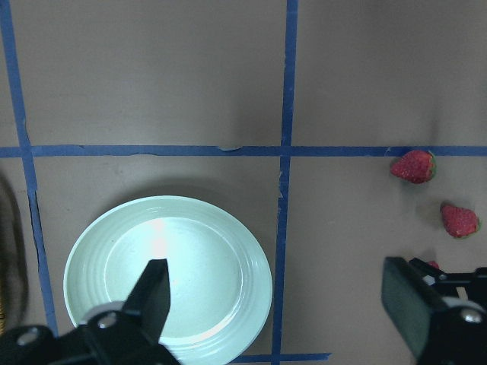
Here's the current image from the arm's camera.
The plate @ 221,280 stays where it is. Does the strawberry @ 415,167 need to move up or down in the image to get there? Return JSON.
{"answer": "down"}
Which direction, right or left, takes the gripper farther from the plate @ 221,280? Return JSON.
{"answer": "right"}
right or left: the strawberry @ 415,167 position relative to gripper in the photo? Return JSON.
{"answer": "right"}
